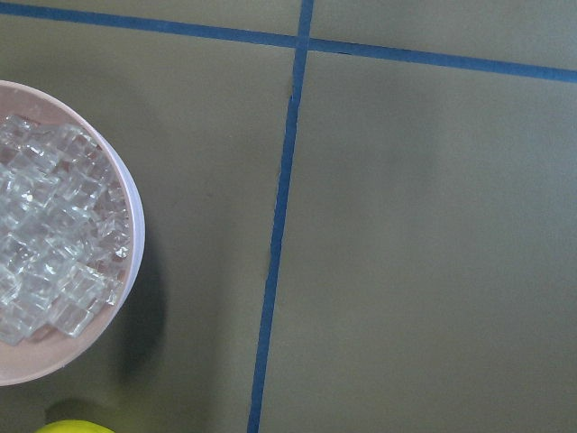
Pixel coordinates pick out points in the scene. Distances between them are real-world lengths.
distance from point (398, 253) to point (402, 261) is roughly 0.3 in
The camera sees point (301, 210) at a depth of 14.3 in.
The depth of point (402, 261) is 14.4 in.
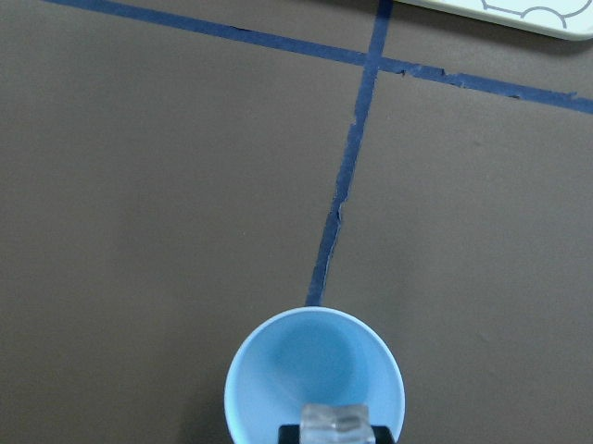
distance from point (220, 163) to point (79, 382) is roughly 6.5 in
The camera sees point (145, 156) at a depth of 11.3 in.
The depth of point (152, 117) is 11.5 in.
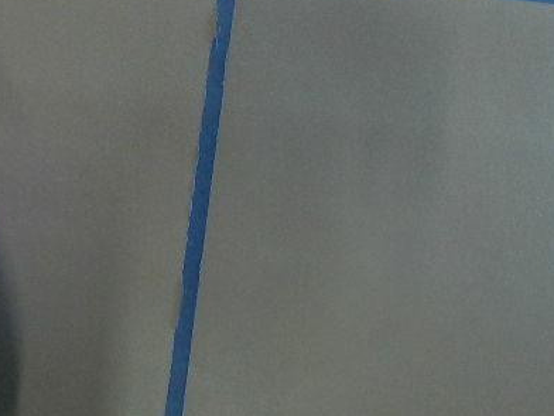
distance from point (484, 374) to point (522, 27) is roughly 7.6 in
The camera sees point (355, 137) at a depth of 14.5 in.
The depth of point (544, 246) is 14.9 in.
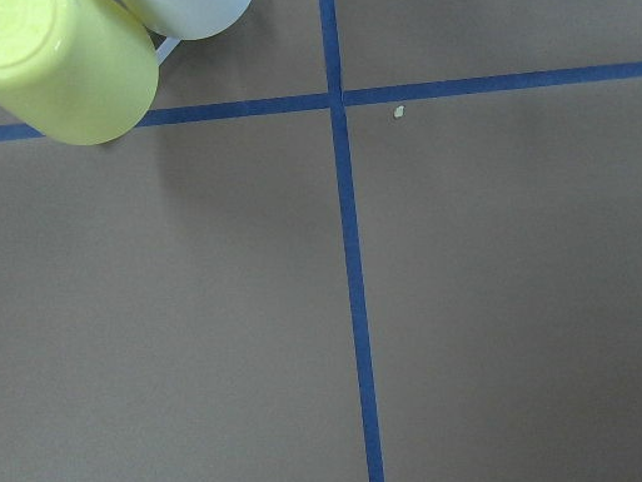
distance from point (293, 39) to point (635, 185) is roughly 9.4 in
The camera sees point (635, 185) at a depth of 14.4 in.
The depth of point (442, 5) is 14.5 in.
